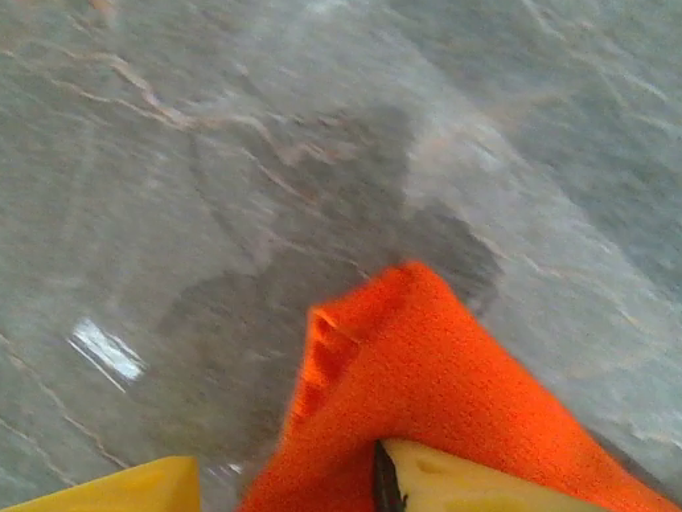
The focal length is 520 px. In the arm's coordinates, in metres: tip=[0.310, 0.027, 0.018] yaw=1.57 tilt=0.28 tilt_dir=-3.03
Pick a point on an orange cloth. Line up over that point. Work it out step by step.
Orange cloth: pixel (403, 365)
Spot straight below the gripper: (284, 466)
Gap right in the image ≈ 0.021 m
Gap up in the image ≈ 0.019 m
Image right, in the arm's axes = (cos(yaw), sin(yaw)) = (cos(1.57), sin(1.57)) = (0.001, 1.000)
Image up, in the arm's axes = (-sin(yaw), cos(yaw)) = (-1.000, 0.001)
Move = gap right * image right + gap up * image up = 0.021 * (0.001, 1.000) + 0.019 * (-1.000, 0.001) = (-0.019, 0.021) m
Goal = tip + move = (0.310, 0.027) + (-0.019, 0.021) = (0.291, 0.048) m
Distance to move = sqrt((-0.019)^2 + 0.021^2) = 0.028 m
Already lined up (within 0.02 m)? 0.028 >= 0.02, so no
